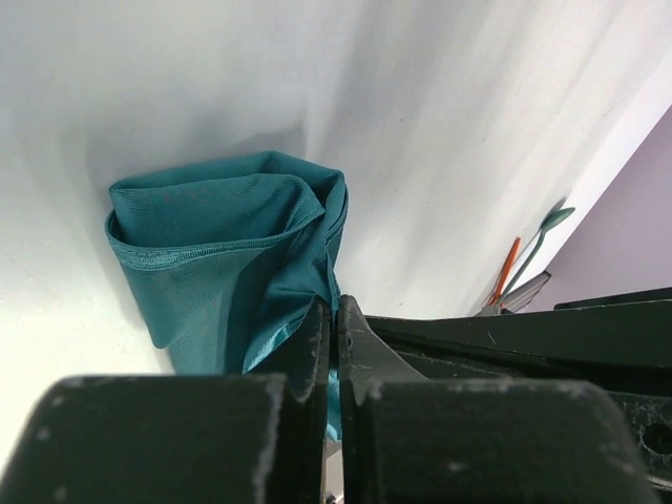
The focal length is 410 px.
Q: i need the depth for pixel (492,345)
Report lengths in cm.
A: 13.6 cm
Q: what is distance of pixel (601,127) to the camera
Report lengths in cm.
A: 39.5 cm
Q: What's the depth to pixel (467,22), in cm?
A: 17.4 cm
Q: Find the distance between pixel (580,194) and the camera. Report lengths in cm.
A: 52.4 cm
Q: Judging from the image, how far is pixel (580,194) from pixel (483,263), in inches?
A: 8.0 in
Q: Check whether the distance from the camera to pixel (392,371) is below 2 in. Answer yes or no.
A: no
